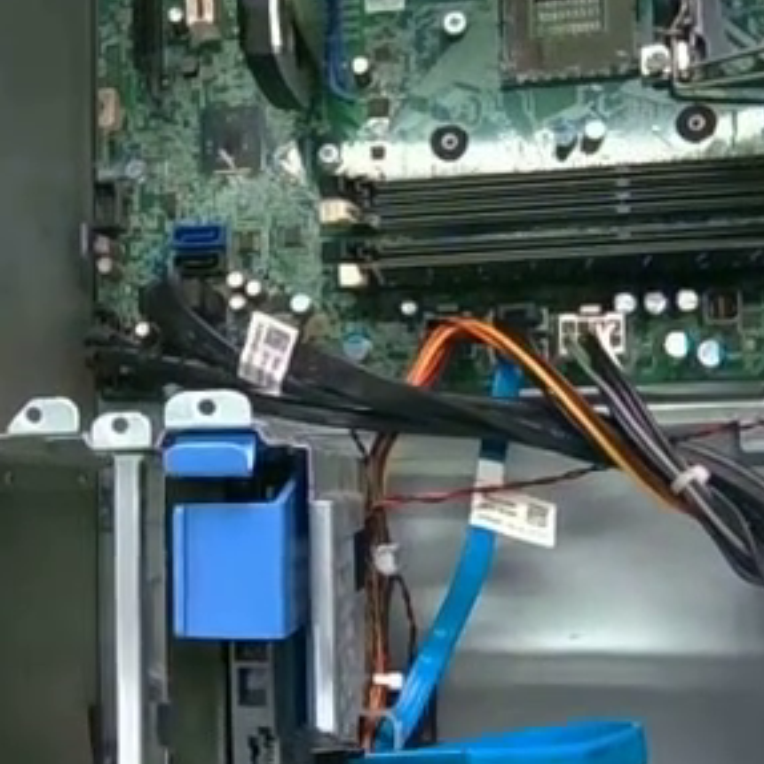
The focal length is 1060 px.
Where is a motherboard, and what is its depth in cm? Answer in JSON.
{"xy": [520, 57], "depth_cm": 33.7}
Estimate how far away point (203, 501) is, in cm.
21.0
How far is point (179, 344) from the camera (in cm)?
30.3
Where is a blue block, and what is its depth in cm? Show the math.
Position in the image: (235, 555)
Edges: (235, 503), (240, 639)
Apparent span = √((240 − 235)² + (639 − 503)²) = 136 px
Actual span ≈ 2.6 cm
Depth = focal length × actual span / apparent span = 1060 × 2.6 / 136 = 20.3 cm
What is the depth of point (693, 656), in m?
0.337
